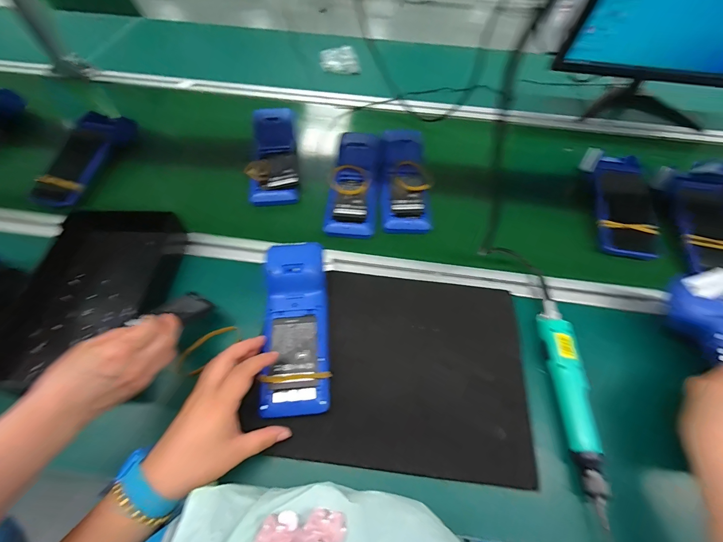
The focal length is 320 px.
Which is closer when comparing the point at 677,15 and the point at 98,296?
the point at 98,296

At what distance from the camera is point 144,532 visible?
0.29 metres

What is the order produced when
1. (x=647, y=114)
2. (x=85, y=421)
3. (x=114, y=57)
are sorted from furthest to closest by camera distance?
1. (x=114, y=57)
2. (x=647, y=114)
3. (x=85, y=421)

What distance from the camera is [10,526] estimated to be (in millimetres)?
353

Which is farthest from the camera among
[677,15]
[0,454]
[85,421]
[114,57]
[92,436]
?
[114,57]

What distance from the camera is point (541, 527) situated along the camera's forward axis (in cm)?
34.5

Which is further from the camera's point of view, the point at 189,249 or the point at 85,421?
the point at 189,249

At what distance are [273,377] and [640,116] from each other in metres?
0.94

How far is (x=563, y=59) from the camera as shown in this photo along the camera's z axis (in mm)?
678

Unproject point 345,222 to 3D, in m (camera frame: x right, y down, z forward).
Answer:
(-0.026, -0.080, 0.529)

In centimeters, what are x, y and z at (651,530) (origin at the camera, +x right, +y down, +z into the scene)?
(32.6, 29.1, 36.3)

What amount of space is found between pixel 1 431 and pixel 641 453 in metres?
0.67

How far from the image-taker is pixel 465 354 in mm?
476

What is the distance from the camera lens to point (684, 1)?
59.1 cm

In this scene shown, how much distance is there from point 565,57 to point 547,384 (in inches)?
26.37

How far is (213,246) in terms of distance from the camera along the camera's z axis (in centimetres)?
52.7

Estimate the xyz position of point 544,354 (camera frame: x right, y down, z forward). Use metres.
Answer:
(0.241, 0.111, 0.427)

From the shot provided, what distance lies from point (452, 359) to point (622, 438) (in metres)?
0.24

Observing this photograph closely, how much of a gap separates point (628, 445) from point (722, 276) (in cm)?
24.1

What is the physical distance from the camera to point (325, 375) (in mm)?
396

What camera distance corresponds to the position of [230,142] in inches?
39.53

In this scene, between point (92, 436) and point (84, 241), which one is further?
point (84, 241)

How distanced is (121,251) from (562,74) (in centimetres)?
95.1
